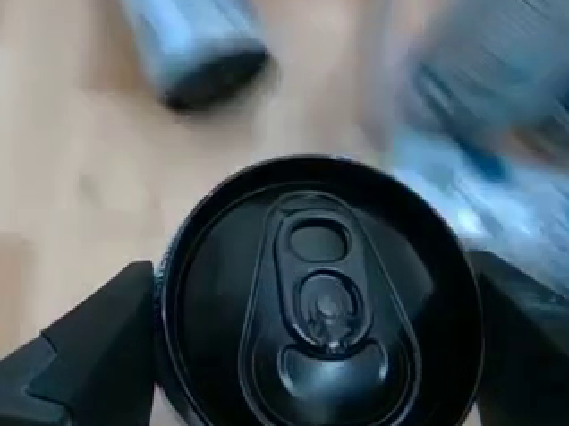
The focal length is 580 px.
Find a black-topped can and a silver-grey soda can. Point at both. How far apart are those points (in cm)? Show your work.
Black-topped can: at (319, 303), depth: about 9.4 cm
Silver-grey soda can: at (204, 54), depth: about 24.0 cm
Gap across the image: about 7.9 cm
Depth gap = 24.0 - 9.4 = 14.6 cm
Distance = sqrt(gap across the image^2 + depth gap^2) = sqrt(7.9^2 + 14.6^2) = 16.6 cm
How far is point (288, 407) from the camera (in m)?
0.090
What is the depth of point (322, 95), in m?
0.300
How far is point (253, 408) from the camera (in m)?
0.090
